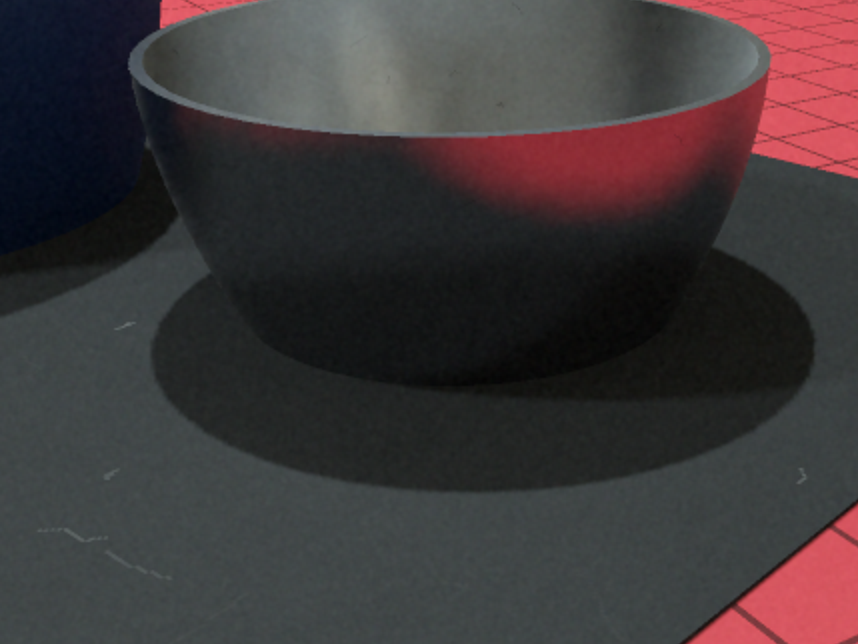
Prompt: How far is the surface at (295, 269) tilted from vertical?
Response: 17 degrees

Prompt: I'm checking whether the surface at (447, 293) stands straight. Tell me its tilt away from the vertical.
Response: 18 degrees

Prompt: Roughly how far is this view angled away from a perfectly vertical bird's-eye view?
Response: 66 degrees

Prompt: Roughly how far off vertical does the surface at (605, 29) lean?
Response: 7 degrees

